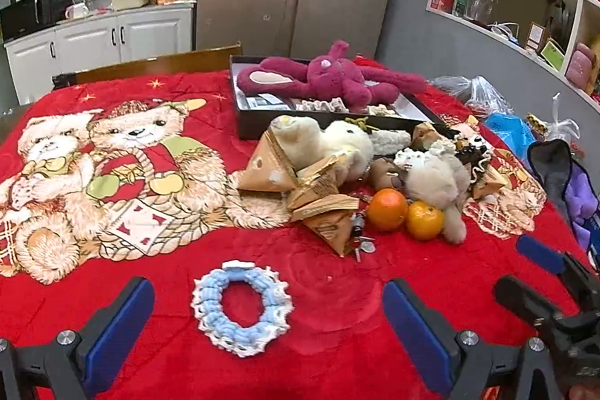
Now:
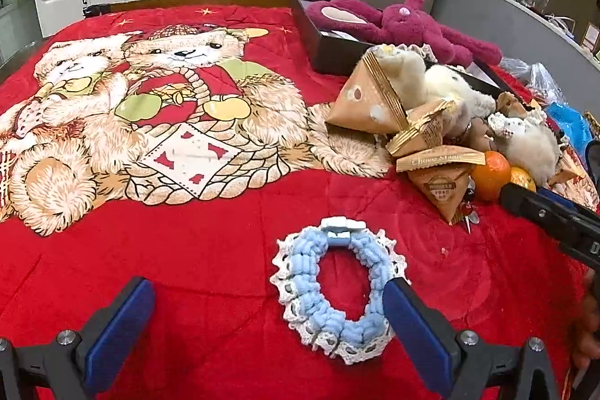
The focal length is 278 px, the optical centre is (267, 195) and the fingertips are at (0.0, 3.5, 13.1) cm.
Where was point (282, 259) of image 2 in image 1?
[198, 291]
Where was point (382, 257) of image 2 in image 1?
[268, 284]
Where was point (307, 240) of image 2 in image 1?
[212, 278]
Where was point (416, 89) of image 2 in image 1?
[312, 148]
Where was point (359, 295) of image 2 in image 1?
[254, 311]
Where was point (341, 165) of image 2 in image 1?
[248, 221]
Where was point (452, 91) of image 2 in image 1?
[345, 144]
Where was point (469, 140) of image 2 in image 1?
[371, 180]
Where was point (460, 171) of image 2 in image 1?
[339, 216]
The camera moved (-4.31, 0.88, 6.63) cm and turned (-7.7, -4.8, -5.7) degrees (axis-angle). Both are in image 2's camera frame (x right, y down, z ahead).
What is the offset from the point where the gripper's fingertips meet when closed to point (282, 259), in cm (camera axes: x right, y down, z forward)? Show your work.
Match in image 1: (198, 291)
Lens distortion: too large to triangulate
Estimated depth ≈ 12.0 cm
Right of the camera = (x - centre x) * depth / focal length = (282 - 267) * 12.0 / 278 = 0.6 cm
Down from the camera = (y - centre y) * depth / focal length = (259 - 195) * 12.0 / 278 = 2.8 cm
From the fingertips = (right, down, depth) - fingertips = (0.6, 2.8, 12.0) - (0.0, 3.5, 13.1) = (0.6, -0.7, -1.1) cm
Between the fingers? yes
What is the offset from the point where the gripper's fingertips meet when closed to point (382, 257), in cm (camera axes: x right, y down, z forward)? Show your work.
Match in image 1: (268, 284)
Lens distortion: too large to triangulate
Estimated depth ≈ 12.0 cm
Right of the camera ≈ 5.4 cm
Down from the camera ≈ 2.9 cm
From the fingertips = (right, down, depth) - fingertips = (5.4, 2.9, 12.0) - (0.0, 3.5, 13.1) = (5.4, -0.6, -1.1) cm
Between the fingers? no
